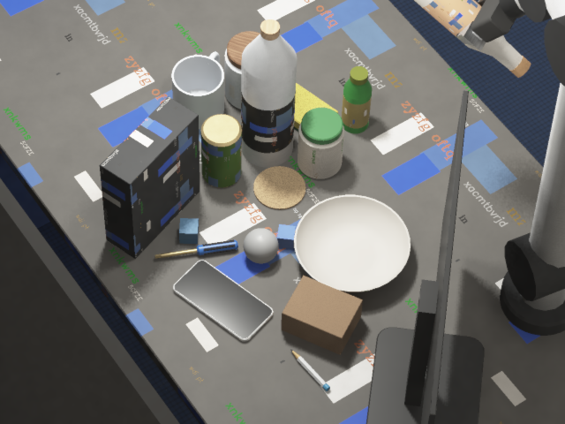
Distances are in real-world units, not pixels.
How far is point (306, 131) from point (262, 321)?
12.81 inches

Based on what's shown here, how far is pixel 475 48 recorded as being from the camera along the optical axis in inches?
118.50

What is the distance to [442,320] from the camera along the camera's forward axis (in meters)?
2.617

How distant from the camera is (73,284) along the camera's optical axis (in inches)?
100.12

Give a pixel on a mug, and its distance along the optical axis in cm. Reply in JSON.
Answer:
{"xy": [199, 85], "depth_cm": 335.3}

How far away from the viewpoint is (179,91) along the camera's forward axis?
3251mm

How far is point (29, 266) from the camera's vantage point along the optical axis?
8.667ft

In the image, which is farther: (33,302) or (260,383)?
(260,383)

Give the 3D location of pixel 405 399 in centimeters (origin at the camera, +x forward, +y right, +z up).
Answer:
(299.8, 18.8, -28.7)

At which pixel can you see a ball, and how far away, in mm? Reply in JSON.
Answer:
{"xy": [260, 246], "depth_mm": 3122}

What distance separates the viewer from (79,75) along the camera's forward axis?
3377 millimetres

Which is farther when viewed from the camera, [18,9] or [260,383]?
[18,9]

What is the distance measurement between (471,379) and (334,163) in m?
0.443

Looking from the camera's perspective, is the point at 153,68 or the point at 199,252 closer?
the point at 199,252

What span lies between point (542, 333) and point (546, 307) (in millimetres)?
43

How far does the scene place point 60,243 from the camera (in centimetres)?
419.8

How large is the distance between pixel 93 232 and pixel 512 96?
1540 millimetres

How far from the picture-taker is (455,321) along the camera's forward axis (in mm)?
3110

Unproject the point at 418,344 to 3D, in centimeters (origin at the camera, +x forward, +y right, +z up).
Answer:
(286.1, 19.9, -19.3)
